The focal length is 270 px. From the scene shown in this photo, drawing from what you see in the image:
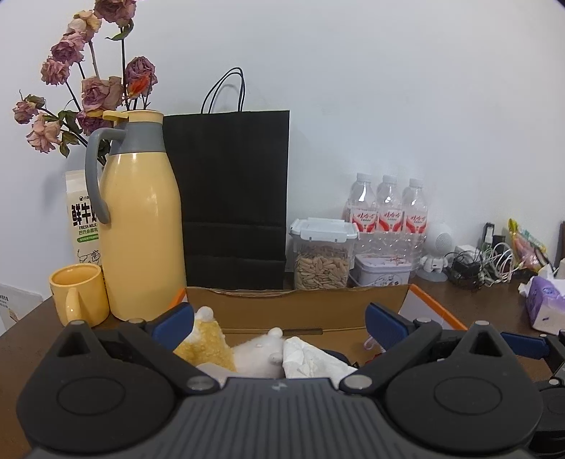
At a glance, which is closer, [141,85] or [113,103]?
[141,85]

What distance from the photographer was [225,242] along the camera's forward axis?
48.1 centimetres

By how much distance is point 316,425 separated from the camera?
0.144 feet

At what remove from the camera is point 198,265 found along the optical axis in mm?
488

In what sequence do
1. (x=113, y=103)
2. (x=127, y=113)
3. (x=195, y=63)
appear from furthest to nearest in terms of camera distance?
(x=195, y=63) > (x=113, y=103) > (x=127, y=113)

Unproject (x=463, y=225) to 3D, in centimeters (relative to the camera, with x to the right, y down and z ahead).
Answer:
(48.4, -1.4, 60.6)

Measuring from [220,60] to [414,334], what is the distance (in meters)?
0.624

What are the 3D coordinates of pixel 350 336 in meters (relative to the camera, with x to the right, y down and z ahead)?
(0.097, 0.152, 0.354)

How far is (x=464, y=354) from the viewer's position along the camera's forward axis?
61mm

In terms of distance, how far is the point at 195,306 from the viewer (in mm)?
342

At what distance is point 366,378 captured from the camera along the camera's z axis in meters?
0.060

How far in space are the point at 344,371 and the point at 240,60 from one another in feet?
1.976

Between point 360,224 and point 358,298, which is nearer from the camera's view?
point 358,298

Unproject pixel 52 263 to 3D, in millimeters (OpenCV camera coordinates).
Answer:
(-706, 97, 598)

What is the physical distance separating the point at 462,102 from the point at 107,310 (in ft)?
2.965

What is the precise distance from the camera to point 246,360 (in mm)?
228

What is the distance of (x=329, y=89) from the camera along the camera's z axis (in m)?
0.529

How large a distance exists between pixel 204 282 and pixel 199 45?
0.530m

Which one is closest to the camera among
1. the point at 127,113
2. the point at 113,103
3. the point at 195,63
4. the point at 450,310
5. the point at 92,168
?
the point at 92,168

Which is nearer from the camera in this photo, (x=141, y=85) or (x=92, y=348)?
(x=92, y=348)

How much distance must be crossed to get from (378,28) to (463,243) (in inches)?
23.70

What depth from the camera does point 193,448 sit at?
3.6 cm

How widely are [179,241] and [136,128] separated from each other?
18.5 centimetres
